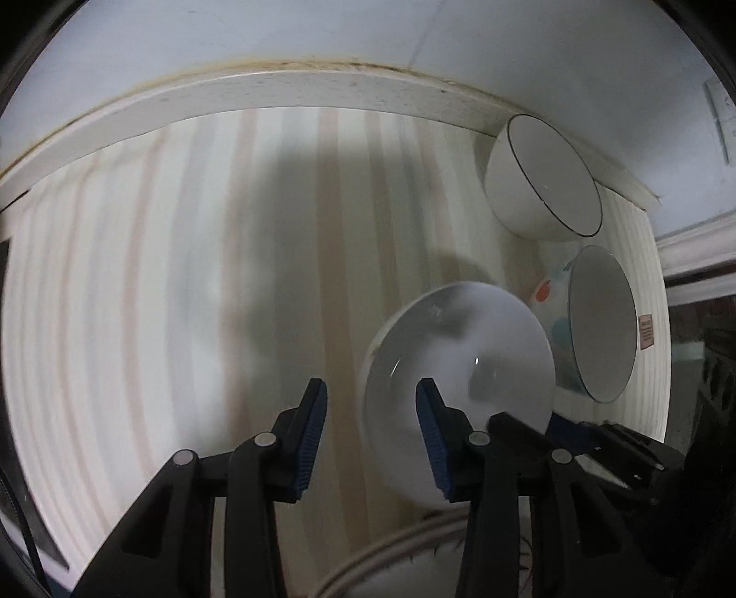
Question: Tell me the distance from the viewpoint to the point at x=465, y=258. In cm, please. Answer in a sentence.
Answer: The z-distance from the camera to the point at x=465, y=258 is 20.8 cm.

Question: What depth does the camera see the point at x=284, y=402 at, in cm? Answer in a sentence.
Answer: The point at x=284, y=402 is at a depth of 16.6 cm.

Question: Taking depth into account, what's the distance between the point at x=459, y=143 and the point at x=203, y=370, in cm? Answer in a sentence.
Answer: From the point at x=459, y=143 to the point at x=203, y=370 it is 28.2 cm.

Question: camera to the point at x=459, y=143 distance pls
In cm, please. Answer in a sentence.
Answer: The z-distance from the camera to the point at x=459, y=143 is 22.3 cm.

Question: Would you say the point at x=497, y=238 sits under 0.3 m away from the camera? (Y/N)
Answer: Y

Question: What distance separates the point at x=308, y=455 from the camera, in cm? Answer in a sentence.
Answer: The z-distance from the camera to the point at x=308, y=455 is 7.8 cm.

